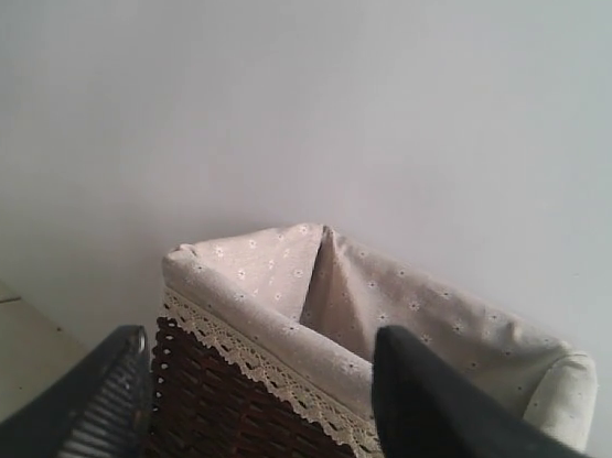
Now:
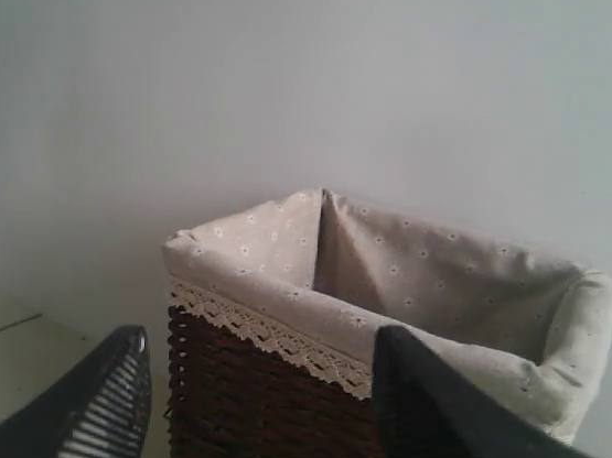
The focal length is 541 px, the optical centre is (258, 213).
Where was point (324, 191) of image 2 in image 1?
[325, 227]
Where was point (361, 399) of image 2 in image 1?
[339, 443]
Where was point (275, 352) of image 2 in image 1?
[260, 382]
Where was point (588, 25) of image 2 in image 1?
[609, 115]
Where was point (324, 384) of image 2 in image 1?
[305, 423]
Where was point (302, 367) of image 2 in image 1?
[286, 402]
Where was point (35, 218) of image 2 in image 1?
[32, 202]
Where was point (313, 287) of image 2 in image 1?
[300, 321]
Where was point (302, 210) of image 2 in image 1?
[301, 243]
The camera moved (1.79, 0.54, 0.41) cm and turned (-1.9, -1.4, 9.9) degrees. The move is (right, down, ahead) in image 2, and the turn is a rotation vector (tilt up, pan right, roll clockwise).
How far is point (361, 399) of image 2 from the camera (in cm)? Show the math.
In image 1: (339, 443)
Lens distortion: small
Without the rotation = (339, 443) rotated by (1.9, 1.4, -9.9) degrees = (388, 405)
Shift in x = 388 - 361 = 27 px
Pixels from centre = 388 - 258 = 130 px
Depth = (focal length * move right - pixels from centre * move ahead) / shift = (541 * 1.79 - 130 * 0.41) / 27 = (968.39 - 53.3) / 27 = 915.09 / 27 = 33.9 cm
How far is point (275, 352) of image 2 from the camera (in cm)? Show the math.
In image 1: (260, 382)
Lens distortion: small
Without the rotation = (260, 382) rotated by (1.9, 1.4, -9.9) degrees = (300, 359)
Shift in x = 300 - 275 = 25 px
Pixels from centre = 300 - 258 = 42 px
Depth = (focal length * move right - pixels from centre * move ahead) / shift = (541 * 1.79 - 42 * 0.41) / 25 = (968.39 - 17.22) / 25 = 951.17 / 25 = 38.0 cm
